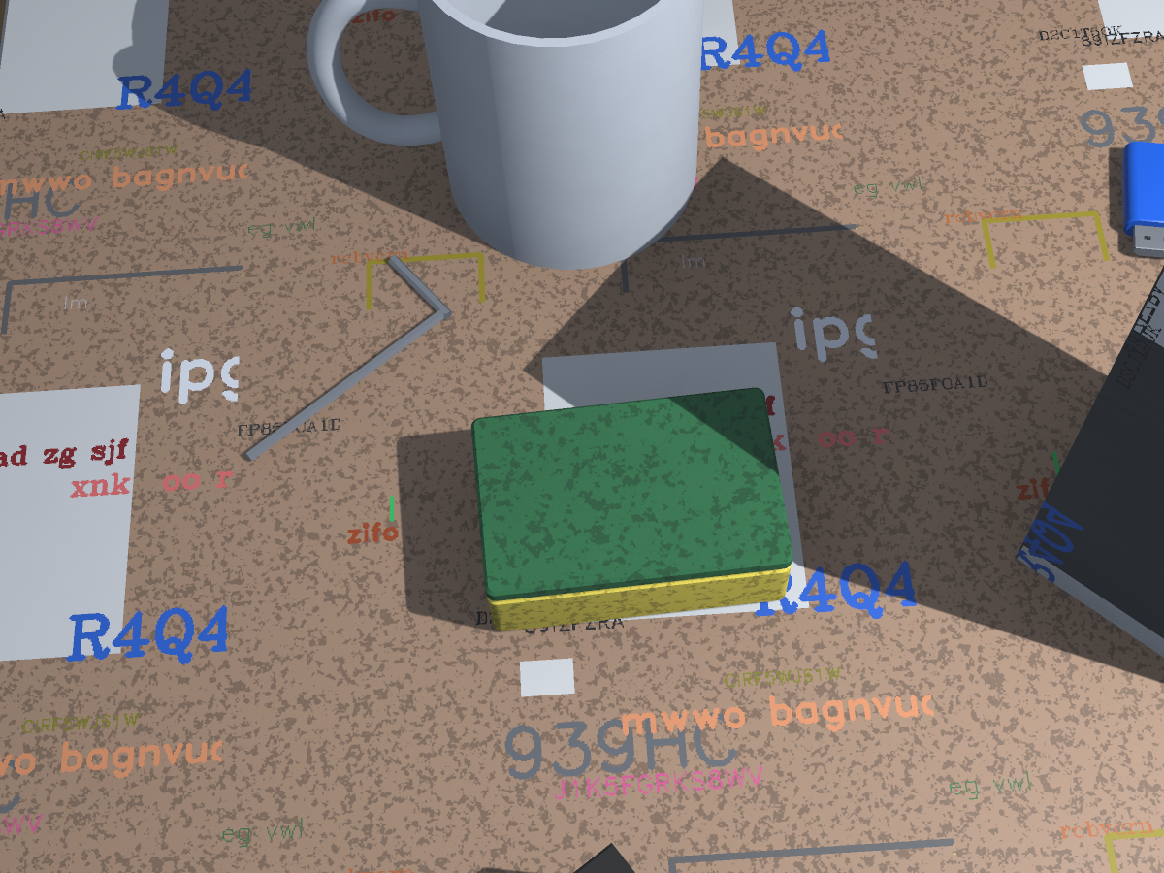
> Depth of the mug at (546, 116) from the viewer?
475 mm
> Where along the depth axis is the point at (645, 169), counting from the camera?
510 mm
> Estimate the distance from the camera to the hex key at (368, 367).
529 mm
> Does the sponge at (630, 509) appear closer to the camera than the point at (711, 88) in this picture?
Yes
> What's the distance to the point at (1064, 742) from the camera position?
469 mm
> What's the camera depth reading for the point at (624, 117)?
482 mm
